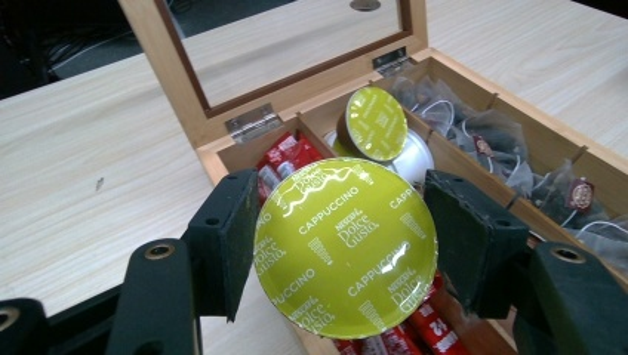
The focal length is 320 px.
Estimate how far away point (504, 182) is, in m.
0.216
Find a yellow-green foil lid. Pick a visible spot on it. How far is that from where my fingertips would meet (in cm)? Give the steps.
Where the fingertips would meet: at (341, 198), depth ≈ 11.4 cm
Yellow-green foil lid: at (345, 232), depth ≈ 8.5 cm
Ahead = object depth − fingertip depth = 8.5 − 11.4 = -2.9 cm
Right of the fingertips ≈ -0.1 cm
Down from the fingertips ≈ 0.7 cm
Distance = √(ahead² + right² + down²) = √((-2.9)² + (-0.1)² + 0.7²) = 3.0 cm
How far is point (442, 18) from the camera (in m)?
0.479
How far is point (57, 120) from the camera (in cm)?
37.3
